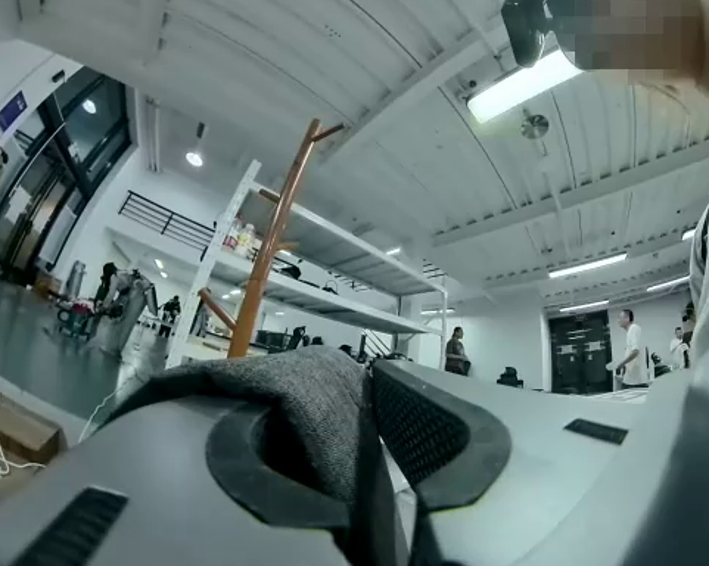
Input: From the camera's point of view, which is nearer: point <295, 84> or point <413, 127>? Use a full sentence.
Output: Between point <295, 84> and point <413, 127>, the one that comes first in depth is point <295, 84>.
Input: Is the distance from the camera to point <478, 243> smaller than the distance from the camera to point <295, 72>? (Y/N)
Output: N.
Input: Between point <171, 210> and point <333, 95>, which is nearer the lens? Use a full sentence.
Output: When point <333, 95> and point <171, 210> are compared by distance to the camera, the closer is point <333, 95>.
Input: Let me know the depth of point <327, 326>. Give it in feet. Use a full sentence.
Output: In camera coordinates, point <327, 326> has a depth of 17.7 ft.
